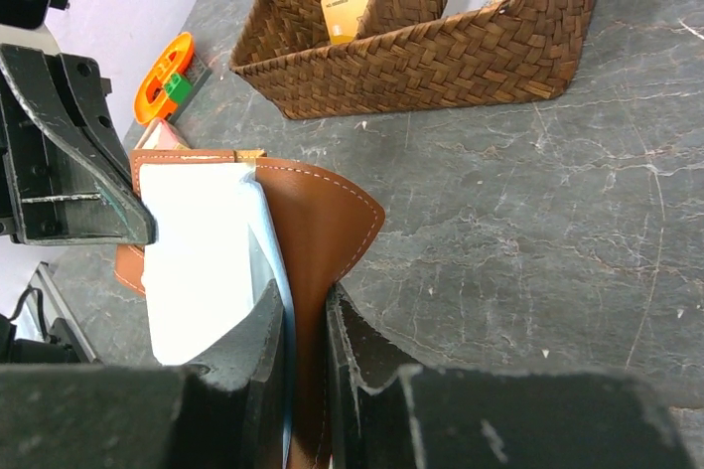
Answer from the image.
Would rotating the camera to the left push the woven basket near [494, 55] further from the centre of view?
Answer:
Yes.
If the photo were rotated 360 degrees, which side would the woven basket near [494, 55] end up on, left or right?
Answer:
Right.
